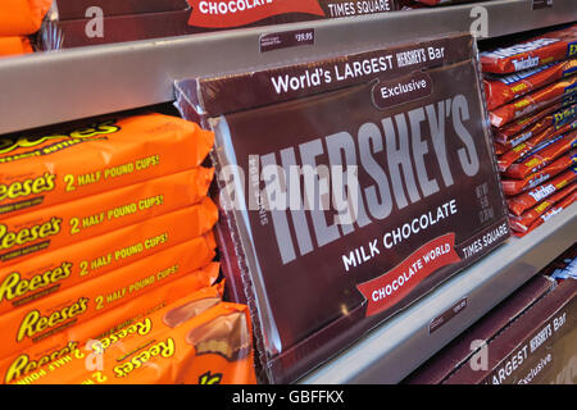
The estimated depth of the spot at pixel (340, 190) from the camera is 103.2 cm.
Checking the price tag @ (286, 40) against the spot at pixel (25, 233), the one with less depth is the spot at pixel (25, 233).
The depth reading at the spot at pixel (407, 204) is 111.2 cm.
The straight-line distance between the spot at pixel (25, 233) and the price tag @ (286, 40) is 39.5 cm.
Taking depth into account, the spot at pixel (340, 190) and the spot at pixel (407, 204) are 12.5 cm apart.
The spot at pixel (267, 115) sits 96.0 cm from the camera.
